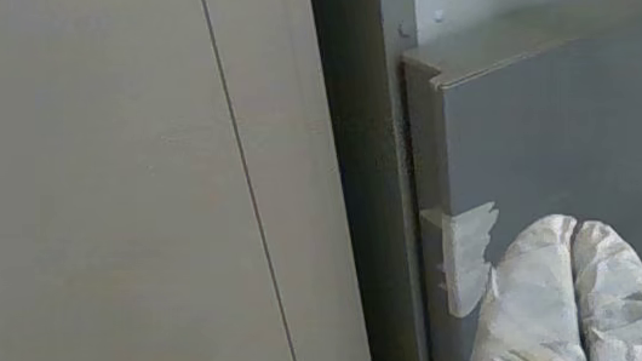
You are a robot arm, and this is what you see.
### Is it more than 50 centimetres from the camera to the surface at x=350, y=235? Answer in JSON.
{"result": true}

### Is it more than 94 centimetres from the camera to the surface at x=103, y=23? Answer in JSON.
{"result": false}

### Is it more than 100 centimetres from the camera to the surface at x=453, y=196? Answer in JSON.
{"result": false}

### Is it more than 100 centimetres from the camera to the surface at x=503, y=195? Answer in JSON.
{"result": false}

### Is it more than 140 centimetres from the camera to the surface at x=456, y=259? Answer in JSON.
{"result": false}

